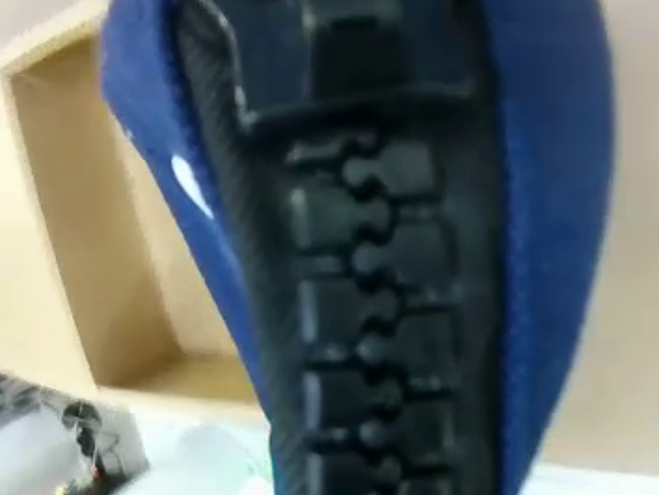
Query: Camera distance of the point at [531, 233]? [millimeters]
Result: Its depth is about 67 millimeters.
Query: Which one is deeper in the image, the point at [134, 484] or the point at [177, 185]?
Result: The point at [134, 484], it's more distant.
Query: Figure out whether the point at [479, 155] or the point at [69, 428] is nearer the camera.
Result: The point at [479, 155] is nearer.
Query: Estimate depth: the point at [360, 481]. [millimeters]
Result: 64 millimeters.
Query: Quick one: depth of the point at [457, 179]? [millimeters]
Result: 62 millimeters, roughly.
